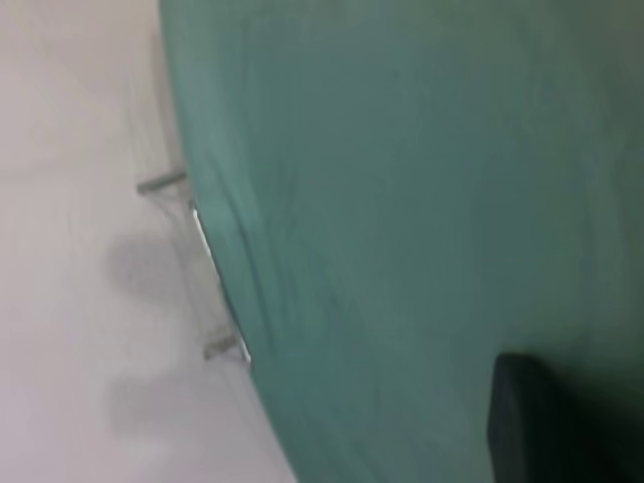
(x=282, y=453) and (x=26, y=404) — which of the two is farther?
(x=282, y=453)

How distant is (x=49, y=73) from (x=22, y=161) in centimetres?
4.3

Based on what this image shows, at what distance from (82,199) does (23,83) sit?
59 millimetres

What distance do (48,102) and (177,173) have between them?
6.7 cm

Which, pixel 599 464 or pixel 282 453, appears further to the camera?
pixel 282 453

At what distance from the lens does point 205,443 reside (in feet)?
1.036

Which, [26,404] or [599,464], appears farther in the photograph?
[26,404]

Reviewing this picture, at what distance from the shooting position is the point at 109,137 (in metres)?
0.300

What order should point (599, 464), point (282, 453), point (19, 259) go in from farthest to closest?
1. point (282, 453)
2. point (19, 259)
3. point (599, 464)

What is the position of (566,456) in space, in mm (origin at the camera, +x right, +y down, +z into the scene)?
(36, 30, 88)

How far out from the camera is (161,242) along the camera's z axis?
309 mm

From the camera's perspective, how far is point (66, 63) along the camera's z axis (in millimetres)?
294

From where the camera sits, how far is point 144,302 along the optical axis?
12.03 inches

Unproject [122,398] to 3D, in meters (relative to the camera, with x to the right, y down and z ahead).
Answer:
(-0.095, 0.075, 0.302)

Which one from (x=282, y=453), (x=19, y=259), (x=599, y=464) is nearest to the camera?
(x=599, y=464)

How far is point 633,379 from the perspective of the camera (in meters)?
0.110

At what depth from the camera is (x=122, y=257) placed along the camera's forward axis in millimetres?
302

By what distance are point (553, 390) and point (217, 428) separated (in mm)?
240

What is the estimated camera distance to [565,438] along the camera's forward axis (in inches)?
3.65

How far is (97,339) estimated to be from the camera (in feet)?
0.979

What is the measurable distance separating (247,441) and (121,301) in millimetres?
98

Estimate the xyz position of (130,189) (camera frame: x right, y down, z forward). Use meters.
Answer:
(-0.092, -0.028, 0.303)
